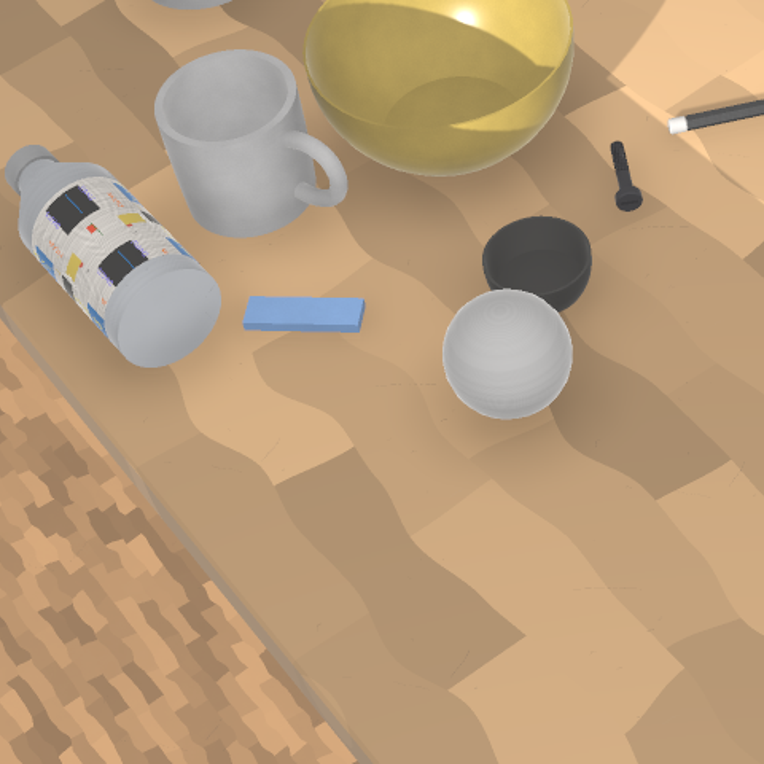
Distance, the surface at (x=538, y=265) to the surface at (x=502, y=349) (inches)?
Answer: approx. 4.9 inches
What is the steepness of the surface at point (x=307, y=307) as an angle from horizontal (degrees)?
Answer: approx. 0°
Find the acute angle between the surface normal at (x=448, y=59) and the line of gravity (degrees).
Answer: approx. 42°
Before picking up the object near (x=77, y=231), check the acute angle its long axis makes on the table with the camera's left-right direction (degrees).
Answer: approx. 55°
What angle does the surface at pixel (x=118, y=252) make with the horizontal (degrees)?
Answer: approx. 9°
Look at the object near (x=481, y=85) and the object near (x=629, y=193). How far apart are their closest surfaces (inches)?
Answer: approx. 1.5 inches
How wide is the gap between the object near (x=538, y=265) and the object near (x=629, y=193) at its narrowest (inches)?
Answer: approx. 1.5 inches
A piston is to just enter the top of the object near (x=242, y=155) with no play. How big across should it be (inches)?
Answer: approx. 2.8 inches
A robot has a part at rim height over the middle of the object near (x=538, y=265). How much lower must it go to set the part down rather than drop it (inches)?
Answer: approx. 0.8 inches
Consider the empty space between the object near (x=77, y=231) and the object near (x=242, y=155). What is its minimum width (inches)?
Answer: approx. 1.1 inches
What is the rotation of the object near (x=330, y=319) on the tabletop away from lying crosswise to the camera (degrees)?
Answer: approx. 9°
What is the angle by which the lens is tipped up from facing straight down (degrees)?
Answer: approx. 41°
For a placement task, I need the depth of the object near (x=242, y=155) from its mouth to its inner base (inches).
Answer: approx. 2.7 inches
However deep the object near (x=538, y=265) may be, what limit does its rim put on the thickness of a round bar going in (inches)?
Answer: approx. 2.2 inches
